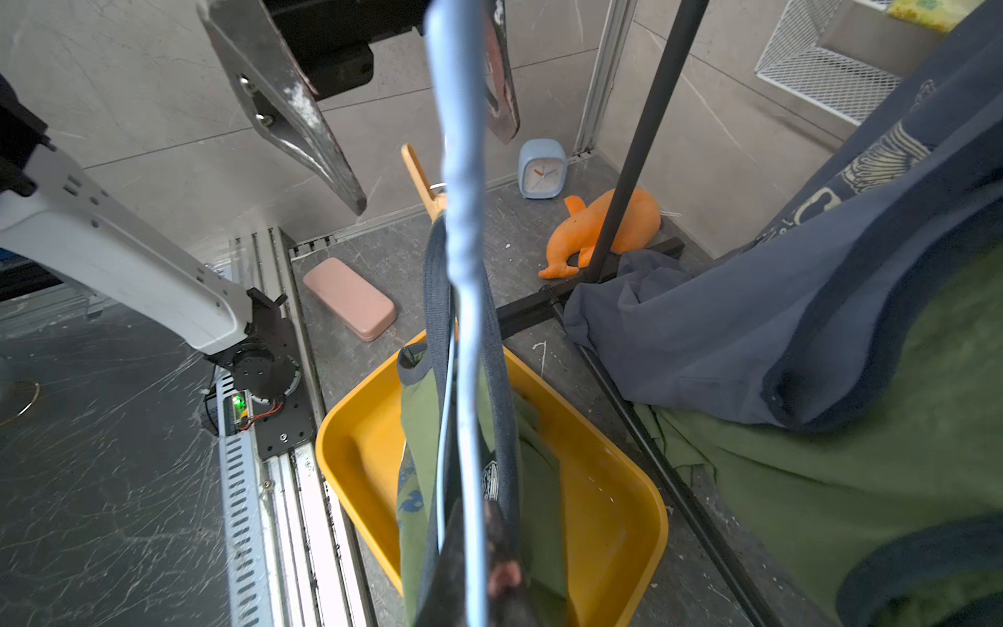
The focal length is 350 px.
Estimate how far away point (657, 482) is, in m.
0.447
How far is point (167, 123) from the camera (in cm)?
49.8
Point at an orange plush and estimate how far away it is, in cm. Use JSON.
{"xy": [576, 236], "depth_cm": 60.7}
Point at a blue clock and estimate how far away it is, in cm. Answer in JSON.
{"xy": [541, 155], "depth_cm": 66.4}
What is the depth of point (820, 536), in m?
0.201
